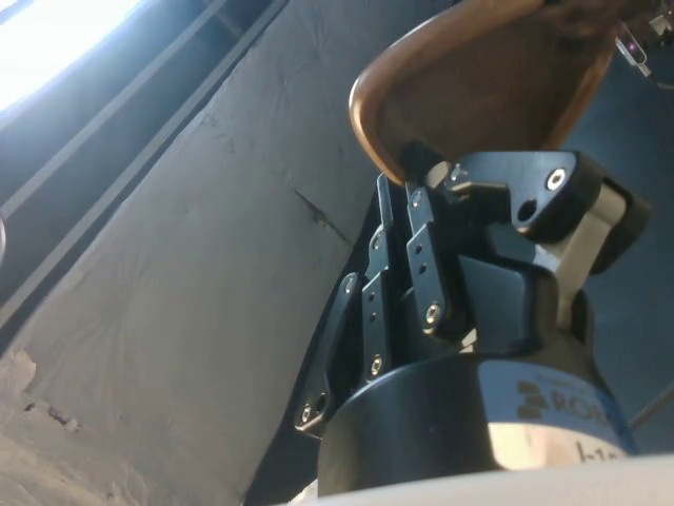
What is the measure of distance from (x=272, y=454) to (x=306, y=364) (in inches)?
13.37

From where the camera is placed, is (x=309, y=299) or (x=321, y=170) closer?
(x=309, y=299)

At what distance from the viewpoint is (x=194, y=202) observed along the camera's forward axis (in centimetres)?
205.7

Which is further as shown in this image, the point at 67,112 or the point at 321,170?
the point at 321,170

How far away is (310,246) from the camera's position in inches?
93.71

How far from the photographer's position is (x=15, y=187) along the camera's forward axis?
5.422 ft

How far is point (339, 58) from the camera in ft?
9.729

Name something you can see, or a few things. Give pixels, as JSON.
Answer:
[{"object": "brown cup", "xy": [484, 89]}]

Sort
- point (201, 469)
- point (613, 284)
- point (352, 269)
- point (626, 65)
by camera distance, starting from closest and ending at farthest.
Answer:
1. point (613, 284)
2. point (201, 469)
3. point (626, 65)
4. point (352, 269)

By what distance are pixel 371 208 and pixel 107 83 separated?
1.161m

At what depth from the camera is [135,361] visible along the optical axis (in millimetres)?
1720

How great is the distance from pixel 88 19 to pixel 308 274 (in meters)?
1.085

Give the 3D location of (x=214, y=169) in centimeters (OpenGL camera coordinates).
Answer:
(-42.3, 32.2, -217.0)

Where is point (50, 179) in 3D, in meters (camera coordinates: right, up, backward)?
(-0.773, 0.226, -1.727)

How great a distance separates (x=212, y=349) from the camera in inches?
75.21

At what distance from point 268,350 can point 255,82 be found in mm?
1075

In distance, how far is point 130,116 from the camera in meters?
1.997

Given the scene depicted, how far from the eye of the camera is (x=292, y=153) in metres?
2.491
